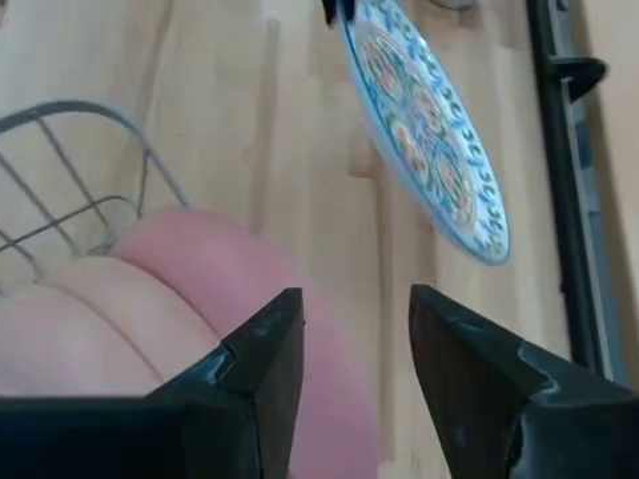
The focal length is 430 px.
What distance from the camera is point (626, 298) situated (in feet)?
1.45

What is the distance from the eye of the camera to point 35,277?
298mm

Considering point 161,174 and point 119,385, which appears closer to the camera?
point 119,385

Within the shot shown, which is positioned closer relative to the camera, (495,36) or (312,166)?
(312,166)

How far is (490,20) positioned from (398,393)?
1.404 feet

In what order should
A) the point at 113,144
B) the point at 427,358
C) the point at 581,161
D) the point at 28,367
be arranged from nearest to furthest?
1. the point at 427,358
2. the point at 28,367
3. the point at 113,144
4. the point at 581,161

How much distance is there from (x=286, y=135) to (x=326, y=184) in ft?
0.19

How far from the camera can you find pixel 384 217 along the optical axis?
0.39m

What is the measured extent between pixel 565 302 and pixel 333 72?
0.32 m

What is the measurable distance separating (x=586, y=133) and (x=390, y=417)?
0.39 meters

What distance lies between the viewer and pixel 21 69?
1.110 feet

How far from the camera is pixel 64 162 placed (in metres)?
0.33

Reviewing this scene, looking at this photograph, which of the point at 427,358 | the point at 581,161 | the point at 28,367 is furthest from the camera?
the point at 581,161

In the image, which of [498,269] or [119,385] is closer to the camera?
[119,385]

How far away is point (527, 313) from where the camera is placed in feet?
1.32

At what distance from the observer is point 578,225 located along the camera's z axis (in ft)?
1.45

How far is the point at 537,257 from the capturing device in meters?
0.42

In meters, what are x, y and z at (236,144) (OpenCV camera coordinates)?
(-0.071, -0.082, 0.370)

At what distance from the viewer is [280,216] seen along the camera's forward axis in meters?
0.36

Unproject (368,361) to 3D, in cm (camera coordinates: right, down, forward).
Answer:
(3.9, 9.8, 34.7)

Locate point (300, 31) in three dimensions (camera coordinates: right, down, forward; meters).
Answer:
(-0.019, -0.204, 0.422)

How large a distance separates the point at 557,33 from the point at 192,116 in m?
0.44
